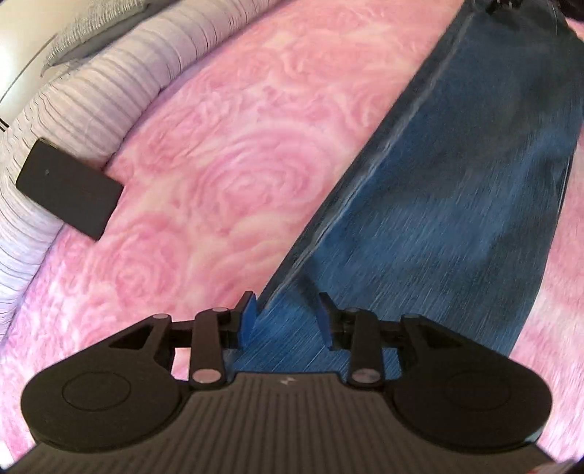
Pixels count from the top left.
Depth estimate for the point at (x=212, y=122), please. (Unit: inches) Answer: 10.7
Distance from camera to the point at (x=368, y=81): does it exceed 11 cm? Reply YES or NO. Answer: YES
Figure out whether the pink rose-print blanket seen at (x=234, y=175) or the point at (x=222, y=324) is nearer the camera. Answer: point at (x=222, y=324)
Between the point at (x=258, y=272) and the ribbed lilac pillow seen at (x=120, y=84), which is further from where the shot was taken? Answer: ribbed lilac pillow seen at (x=120, y=84)
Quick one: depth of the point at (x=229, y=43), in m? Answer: 0.346
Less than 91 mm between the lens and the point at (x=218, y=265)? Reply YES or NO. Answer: NO
